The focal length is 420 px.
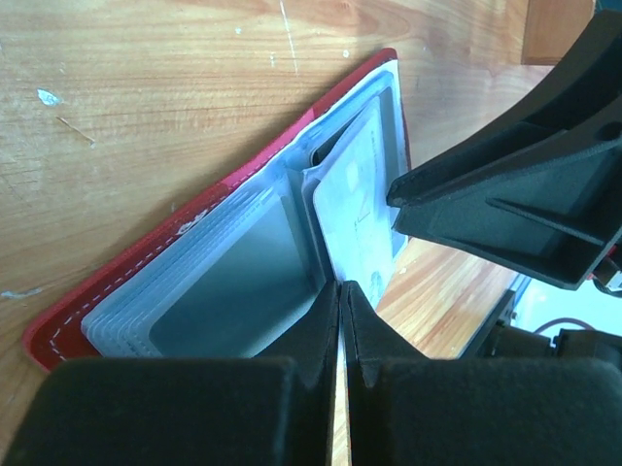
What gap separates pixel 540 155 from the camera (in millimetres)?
147

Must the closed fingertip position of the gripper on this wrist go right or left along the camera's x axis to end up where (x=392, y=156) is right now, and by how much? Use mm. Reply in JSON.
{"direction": "right", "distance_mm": 24}

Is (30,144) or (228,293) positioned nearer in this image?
(30,144)

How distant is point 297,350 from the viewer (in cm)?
8.4

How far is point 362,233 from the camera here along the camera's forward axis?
171 mm

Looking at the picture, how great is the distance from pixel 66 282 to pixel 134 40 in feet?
0.18

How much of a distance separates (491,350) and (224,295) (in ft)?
1.33

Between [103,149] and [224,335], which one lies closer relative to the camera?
[103,149]

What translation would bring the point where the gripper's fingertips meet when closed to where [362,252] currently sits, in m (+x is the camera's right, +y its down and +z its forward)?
(0.009, -0.012, 0.023)

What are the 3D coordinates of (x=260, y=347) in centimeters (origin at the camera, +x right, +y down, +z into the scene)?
(-1.6, 3.7, 13.8)

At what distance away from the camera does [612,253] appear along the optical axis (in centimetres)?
16.5

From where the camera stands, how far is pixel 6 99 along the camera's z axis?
81 mm

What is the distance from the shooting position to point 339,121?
156 millimetres

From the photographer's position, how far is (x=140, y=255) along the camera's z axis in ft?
0.35

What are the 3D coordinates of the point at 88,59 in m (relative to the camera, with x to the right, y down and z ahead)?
(-0.046, -0.036, 0.091)

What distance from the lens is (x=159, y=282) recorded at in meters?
0.11

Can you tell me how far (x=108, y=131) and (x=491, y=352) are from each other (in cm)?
45.1

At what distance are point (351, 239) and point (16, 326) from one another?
0.11 m

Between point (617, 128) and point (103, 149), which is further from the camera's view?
point (617, 128)

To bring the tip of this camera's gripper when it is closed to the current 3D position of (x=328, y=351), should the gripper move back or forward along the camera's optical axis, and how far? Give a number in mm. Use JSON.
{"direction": "back", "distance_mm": 64}

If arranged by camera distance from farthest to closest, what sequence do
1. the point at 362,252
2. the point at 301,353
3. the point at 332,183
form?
the point at 362,252 → the point at 332,183 → the point at 301,353

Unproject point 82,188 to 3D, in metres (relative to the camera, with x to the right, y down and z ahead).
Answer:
(-0.049, -0.010, 0.095)

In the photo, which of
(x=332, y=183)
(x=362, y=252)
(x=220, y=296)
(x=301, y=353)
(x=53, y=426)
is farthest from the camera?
(x=362, y=252)

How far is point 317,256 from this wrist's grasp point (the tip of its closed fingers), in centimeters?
1.7

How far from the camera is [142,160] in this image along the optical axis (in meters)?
0.10

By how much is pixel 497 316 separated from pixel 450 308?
0.566ft

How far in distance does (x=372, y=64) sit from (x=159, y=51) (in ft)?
0.31
